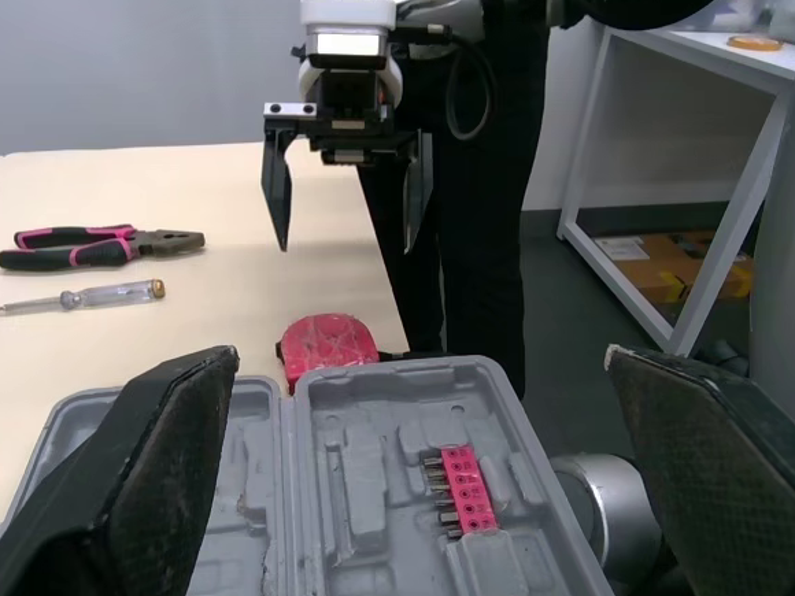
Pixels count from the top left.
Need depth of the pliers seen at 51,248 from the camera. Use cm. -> 44.5
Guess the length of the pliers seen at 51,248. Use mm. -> 151
